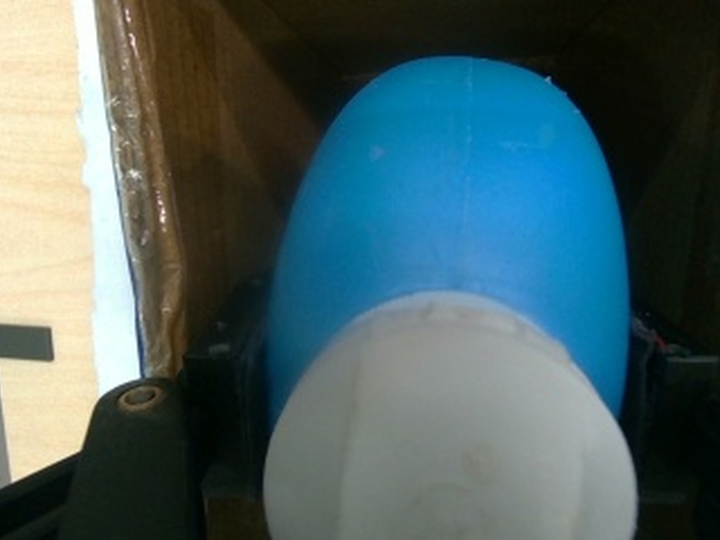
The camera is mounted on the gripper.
viewer distance to pixel 192,59	7.3 centimeters
pixel 435,262 camera depth	6.6 centimeters
farther from camera (pixel 61,455 vs pixel 217,426)	pixel 61,455
pixel 230,437 distance to camera	7.2 centimeters
pixel 12,318 to pixel 217,426 dist	27.9 centimeters
